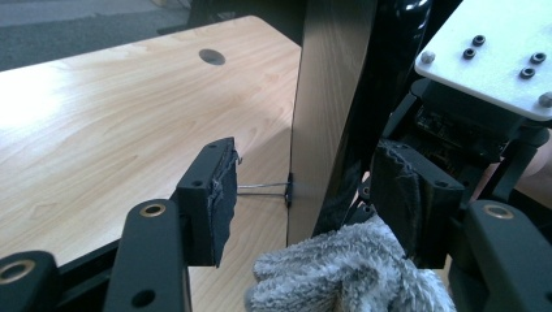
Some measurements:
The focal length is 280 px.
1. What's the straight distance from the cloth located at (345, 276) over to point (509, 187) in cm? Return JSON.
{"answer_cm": 10.6}
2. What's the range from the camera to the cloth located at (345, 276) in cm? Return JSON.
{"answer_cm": 11.5}
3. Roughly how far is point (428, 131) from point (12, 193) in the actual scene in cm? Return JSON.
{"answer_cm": 34.6}
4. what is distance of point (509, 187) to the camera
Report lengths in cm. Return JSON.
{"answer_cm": 14.9}
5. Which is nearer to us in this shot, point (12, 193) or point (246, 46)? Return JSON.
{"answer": "point (12, 193)"}
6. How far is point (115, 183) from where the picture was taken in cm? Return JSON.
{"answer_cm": 29.9}
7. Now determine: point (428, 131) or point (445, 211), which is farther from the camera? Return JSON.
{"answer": "point (428, 131)"}
